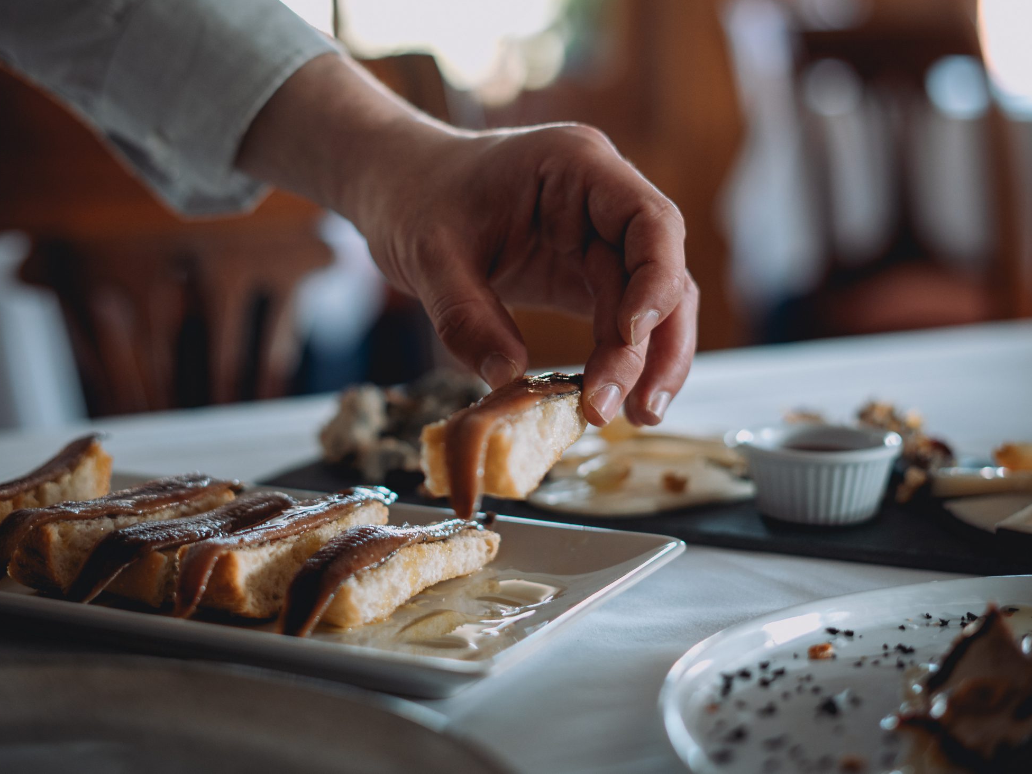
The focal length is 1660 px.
Question: how big is the white ramekin lengthwise
Report lengths in cm. Reply in plain English.
Answer: It's 6.0 cm long.

Question: What is the depth value of the white ramekin in cm? Reply in plain English.
Answer: I'd estimate 69.0 cm.

